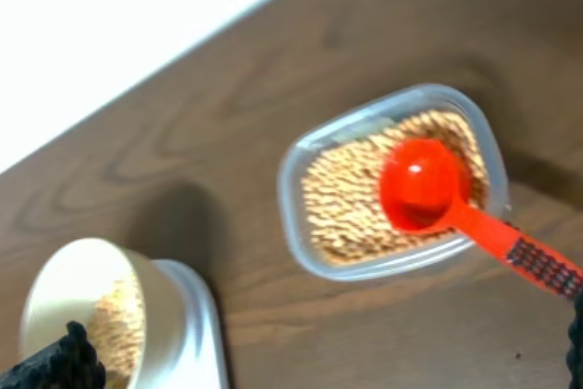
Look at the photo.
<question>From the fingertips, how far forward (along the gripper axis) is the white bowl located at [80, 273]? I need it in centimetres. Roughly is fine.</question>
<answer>31 cm.</answer>
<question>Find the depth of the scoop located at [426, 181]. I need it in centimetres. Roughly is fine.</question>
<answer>33 cm.</answer>
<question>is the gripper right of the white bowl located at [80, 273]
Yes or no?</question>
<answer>Yes.</answer>
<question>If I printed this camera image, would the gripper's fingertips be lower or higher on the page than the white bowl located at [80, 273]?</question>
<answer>Lower.</answer>
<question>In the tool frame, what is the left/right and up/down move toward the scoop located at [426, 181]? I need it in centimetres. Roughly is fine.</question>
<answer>Right by 7 cm and down by 6 cm.</answer>
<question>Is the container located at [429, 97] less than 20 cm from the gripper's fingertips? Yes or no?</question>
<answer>No.</answer>
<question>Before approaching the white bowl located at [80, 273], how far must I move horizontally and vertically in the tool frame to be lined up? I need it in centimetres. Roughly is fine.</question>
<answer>Left by 24 cm and down by 20 cm.</answer>
